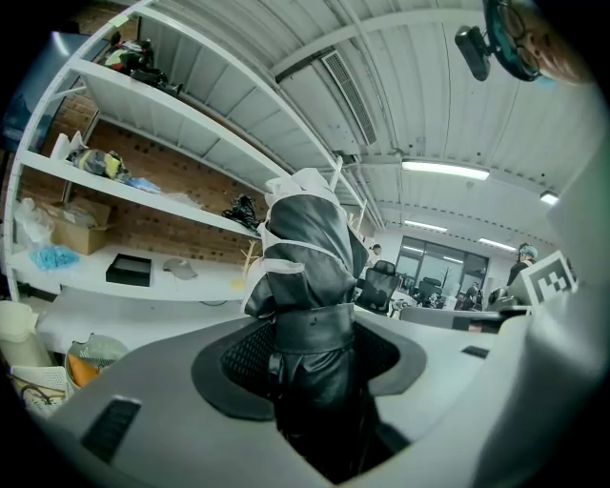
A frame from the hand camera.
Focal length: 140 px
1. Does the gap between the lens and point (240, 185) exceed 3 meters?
no
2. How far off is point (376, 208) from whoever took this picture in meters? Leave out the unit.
3.64
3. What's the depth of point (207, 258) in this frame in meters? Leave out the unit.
1.22
